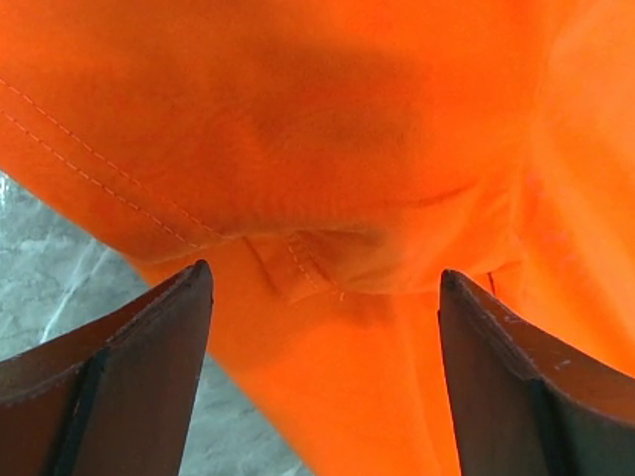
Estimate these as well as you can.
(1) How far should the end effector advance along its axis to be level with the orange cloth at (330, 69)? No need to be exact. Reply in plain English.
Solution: 57 millimeters from the fingertips.
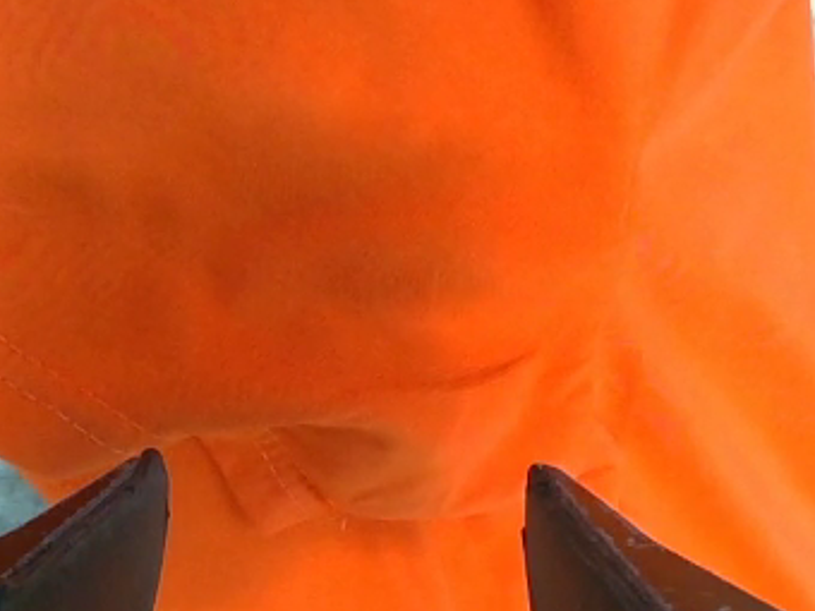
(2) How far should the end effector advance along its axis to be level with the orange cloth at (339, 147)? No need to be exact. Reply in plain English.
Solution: 67 millimeters from the fingertips.
